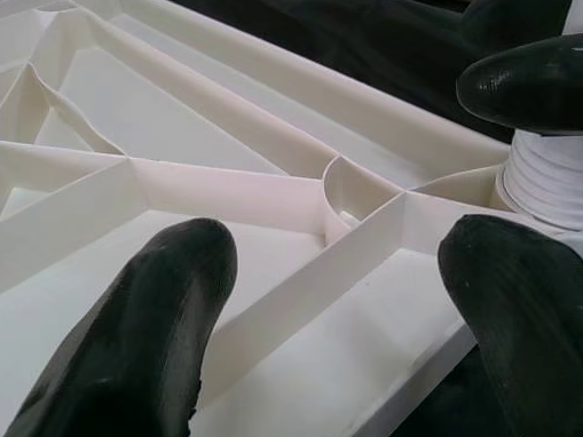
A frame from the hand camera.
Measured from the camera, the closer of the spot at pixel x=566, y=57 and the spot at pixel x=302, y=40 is the spot at pixel x=566, y=57.
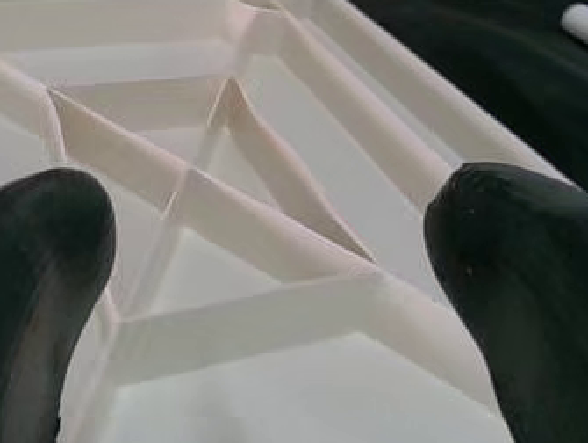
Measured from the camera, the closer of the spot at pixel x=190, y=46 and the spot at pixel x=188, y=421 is the spot at pixel x=188, y=421.
